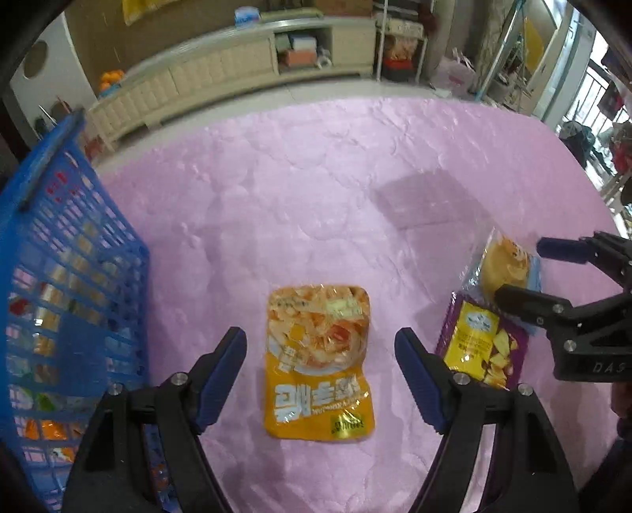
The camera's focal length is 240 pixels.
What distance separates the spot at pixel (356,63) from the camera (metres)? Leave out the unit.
1.052
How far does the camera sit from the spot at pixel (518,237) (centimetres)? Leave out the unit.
15.7
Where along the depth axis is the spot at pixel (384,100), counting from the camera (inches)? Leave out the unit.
9.6
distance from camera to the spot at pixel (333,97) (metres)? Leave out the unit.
1.021
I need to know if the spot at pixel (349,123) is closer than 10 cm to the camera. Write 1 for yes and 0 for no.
0
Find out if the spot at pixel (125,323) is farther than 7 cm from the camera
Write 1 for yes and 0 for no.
1
